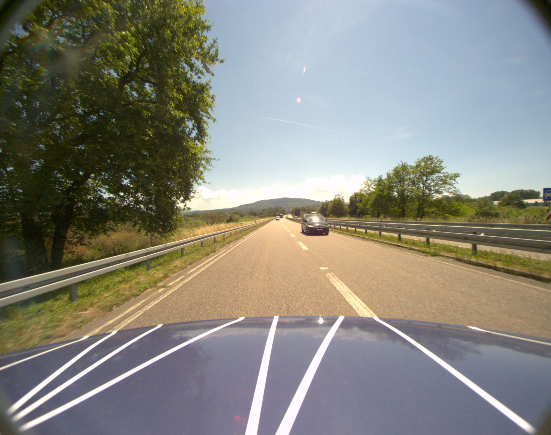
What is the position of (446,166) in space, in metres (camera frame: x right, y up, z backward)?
(31.43, 9.77, -35.75)

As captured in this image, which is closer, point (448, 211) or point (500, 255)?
point (500, 255)

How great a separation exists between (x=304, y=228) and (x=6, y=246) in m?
18.9

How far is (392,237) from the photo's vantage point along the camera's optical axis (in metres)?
11.8

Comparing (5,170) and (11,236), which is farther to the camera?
(11,236)

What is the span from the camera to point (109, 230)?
55.0 ft

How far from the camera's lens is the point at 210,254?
851 cm

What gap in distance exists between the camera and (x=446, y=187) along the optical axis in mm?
37630

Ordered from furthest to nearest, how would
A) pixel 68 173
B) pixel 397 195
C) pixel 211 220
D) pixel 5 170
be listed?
pixel 211 220 → pixel 397 195 → pixel 68 173 → pixel 5 170

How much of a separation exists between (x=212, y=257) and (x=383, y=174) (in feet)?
141

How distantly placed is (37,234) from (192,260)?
8.91m

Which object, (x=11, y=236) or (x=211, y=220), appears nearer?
(x=11, y=236)

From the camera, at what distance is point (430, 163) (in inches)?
1402

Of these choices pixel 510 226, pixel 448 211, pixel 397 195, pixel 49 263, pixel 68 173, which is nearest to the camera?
pixel 68 173

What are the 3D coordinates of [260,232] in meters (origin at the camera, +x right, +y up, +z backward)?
(-1.74, -1.43, -20.80)

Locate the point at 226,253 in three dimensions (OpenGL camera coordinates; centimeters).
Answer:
(-237, -161, -907)

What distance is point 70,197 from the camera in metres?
9.05

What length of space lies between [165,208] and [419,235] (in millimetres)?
13364

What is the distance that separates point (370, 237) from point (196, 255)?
10.9 meters

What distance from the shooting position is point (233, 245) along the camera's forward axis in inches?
461

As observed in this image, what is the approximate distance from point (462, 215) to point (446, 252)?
3713 cm

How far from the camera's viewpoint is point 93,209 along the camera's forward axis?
392 inches

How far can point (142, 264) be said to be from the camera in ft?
17.0
